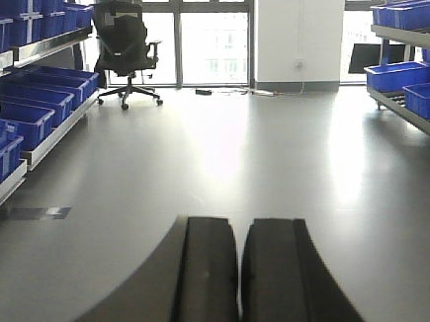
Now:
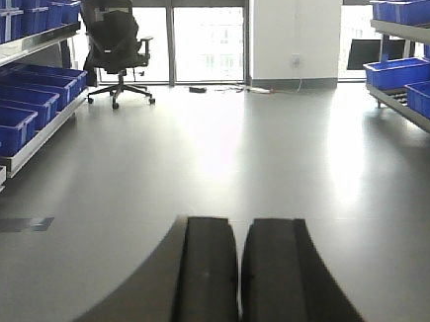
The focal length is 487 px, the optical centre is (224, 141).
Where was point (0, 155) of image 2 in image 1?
[22, 149]
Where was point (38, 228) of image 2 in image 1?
[55, 217]
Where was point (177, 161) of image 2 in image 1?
[185, 158]
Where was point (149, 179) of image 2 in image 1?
[159, 173]
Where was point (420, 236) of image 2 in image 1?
[413, 226]
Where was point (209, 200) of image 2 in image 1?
[215, 192]
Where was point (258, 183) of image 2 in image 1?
[262, 178]
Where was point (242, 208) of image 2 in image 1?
[247, 200]
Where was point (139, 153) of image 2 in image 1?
[149, 150]
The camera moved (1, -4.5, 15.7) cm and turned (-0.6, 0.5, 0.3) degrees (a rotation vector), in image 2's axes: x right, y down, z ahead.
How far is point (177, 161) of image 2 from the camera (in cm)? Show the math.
Same point in image 1: (185, 158)
Lens distortion: small
Corrected for the turn = (185, 158) rotated by (0.6, -0.5, -0.3) degrees = (181, 153)
Parallax in y = 153 - 161 = -8 px, too small to triangulate
Depth by eye ≈ 286.2 cm
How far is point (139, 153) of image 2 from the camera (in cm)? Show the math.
Same point in image 1: (149, 150)
Lens distortion: small
Corrected for the turn = (149, 150) rotated by (0.6, -0.5, -0.3) degrees = (145, 145)
Parallax in y = 145 - 153 = -8 px, too small to triangulate
Depth by eye ≈ 296.4 cm
